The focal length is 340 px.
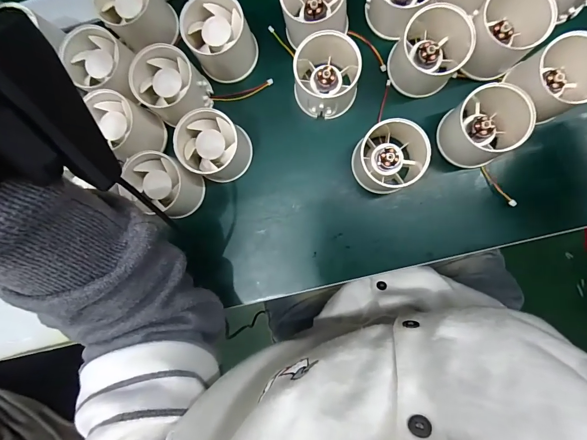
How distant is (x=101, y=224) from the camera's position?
191 millimetres

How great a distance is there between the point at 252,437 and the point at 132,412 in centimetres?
7.3

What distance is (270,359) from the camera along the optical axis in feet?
0.936

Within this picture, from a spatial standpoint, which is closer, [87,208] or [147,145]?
[87,208]

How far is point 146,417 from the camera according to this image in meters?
0.199

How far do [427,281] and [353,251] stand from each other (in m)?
0.169

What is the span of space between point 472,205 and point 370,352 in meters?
0.159

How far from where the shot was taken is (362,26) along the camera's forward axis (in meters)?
0.302

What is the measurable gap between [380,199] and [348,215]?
3.2 centimetres

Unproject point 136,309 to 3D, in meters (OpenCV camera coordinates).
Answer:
(-0.105, 0.060, 0.225)

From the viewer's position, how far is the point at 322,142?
0.309 meters

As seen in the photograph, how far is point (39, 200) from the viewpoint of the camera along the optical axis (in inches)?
5.84

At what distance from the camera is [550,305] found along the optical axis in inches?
40.21

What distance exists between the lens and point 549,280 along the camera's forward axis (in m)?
1.026

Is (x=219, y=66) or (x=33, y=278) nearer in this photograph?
(x=33, y=278)

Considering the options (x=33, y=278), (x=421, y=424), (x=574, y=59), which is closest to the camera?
(x=33, y=278)

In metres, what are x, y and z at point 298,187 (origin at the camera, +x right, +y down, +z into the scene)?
(0.005, -0.030, 0.311)

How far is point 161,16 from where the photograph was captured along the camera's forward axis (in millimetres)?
288

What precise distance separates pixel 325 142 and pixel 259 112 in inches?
2.67

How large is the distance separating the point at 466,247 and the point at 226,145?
0.225 metres

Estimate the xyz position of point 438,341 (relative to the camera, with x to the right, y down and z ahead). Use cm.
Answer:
(10.1, 8.5, 23.6)

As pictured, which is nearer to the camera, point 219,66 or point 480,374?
point 480,374

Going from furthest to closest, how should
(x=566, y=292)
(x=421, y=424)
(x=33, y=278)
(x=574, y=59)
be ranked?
(x=566, y=292)
(x=574, y=59)
(x=421, y=424)
(x=33, y=278)
